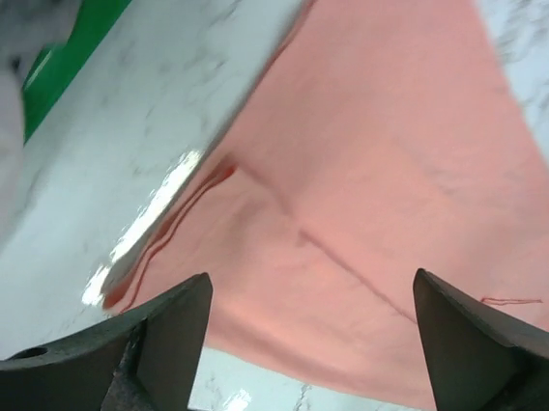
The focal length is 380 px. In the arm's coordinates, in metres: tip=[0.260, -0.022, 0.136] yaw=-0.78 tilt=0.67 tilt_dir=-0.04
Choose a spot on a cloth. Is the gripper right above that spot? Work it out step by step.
Cloth: pixel (379, 158)
Going straight down, the gripper lands at: (217, 193)
Error right in the image: about 0.132 m
Error up in the image: about 0.005 m
Image right, in the arm's axes = (cos(yaw), sin(yaw)) = (cos(-0.78), sin(-0.78)) = (0.711, -0.703)
Image up, in the arm's axes = (-sin(yaw), cos(yaw)) = (0.703, 0.711)
Move = error right * image right + error up * image up = 0.132 * (0.711, -0.703) + 0.005 * (0.703, 0.711) = (0.097, -0.089) m
New position = tip + move = (0.260, -0.022) + (0.097, -0.089) = (0.357, -0.111) m
Distance to move = sqrt(0.097^2 + (-0.089)^2) = 0.132 m
Lined up (within 0.02 m)? 0.132 >= 0.02, so no
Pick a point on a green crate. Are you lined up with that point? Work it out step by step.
Green crate: pixel (59, 63)
Going straight down, the gripper lands at: (217, 193)
Error right in the image: about -0.067 m
Error up in the image: about 0.079 m
Image right, in the arm's axes = (cos(yaw), sin(yaw)) = (cos(-0.78), sin(-0.78)) = (0.711, -0.703)
Image up, in the arm's axes = (-sin(yaw), cos(yaw)) = (0.703, 0.711)
Move = error right * image right + error up * image up = -0.067 * (0.711, -0.703) + 0.079 * (0.703, 0.711) = (0.008, 0.103) m
New position = tip + move = (0.260, -0.022) + (0.008, 0.103) = (0.268, 0.081) m
Distance to move = sqrt(0.008^2 + 0.103^2) = 0.103 m
Lined up (within 0.02 m)? 0.103 >= 0.02, so no
